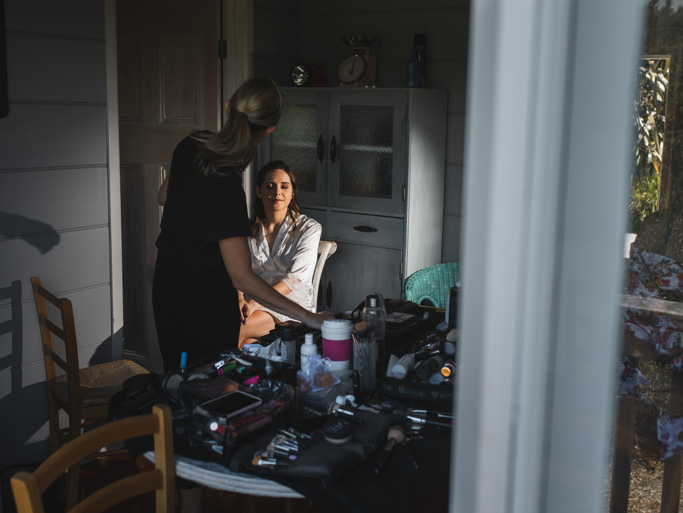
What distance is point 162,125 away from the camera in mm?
3524

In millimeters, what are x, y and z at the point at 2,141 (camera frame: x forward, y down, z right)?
(2328, -448, -1321)

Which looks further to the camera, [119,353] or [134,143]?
[134,143]

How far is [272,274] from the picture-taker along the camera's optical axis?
319 centimetres

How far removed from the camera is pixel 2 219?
7.78ft

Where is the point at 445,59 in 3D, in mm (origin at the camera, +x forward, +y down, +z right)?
(3565, -1187, 629)

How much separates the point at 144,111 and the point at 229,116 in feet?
5.95

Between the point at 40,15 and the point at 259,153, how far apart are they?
5.14ft

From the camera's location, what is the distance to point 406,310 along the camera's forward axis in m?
2.18

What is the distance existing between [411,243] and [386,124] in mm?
686

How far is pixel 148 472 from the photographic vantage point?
4.28ft

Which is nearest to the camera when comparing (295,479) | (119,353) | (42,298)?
(295,479)

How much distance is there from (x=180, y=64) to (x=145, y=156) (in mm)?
577

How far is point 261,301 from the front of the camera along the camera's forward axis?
192cm

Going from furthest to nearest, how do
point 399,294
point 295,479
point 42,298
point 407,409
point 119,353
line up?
point 399,294, point 119,353, point 42,298, point 407,409, point 295,479

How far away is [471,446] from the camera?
625mm

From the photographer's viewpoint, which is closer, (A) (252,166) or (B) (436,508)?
(B) (436,508)

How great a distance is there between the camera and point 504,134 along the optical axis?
0.56 m

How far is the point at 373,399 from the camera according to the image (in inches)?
60.2

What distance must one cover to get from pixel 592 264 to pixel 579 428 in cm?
18

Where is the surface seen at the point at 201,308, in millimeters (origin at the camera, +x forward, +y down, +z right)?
(2052, 179, -484)

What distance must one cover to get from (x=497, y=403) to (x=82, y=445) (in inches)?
36.7

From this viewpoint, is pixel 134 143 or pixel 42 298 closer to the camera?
pixel 42 298
